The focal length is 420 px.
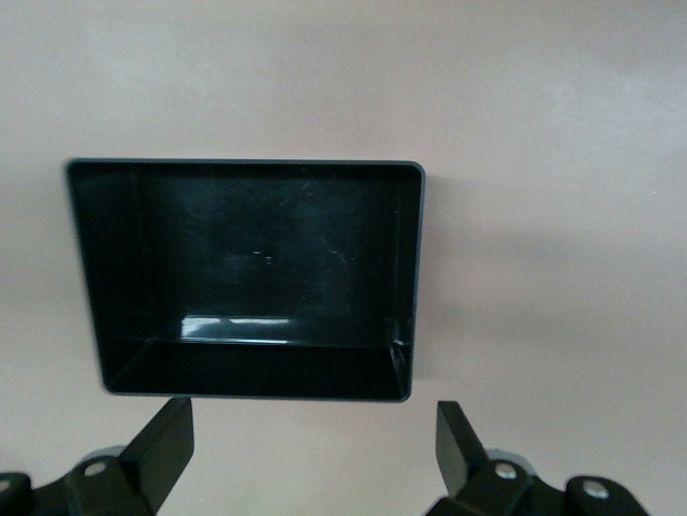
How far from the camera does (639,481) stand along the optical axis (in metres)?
0.55

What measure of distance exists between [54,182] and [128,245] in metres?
0.12

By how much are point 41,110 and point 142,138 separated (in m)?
0.11

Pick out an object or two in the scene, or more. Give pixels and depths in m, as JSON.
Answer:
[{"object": "box", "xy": [248, 371], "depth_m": 0.462}]

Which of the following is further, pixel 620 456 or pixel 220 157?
pixel 620 456

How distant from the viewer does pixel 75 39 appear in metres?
0.43

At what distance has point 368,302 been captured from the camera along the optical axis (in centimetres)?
49.6

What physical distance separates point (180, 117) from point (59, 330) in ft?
1.03

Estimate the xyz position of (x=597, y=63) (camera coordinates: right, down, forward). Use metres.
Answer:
(0.256, -0.199, 0.419)

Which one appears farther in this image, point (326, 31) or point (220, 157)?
point (220, 157)

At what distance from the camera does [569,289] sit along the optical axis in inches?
19.07

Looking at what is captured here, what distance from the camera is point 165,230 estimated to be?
1.572 ft

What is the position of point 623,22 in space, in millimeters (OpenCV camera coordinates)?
(275, -236, 409)

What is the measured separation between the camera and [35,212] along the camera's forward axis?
0.48 m

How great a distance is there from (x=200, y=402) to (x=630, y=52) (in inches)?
24.99

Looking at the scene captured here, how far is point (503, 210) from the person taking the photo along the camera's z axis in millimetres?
462

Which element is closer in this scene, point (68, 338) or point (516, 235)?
point (516, 235)

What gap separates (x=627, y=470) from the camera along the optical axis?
0.55m
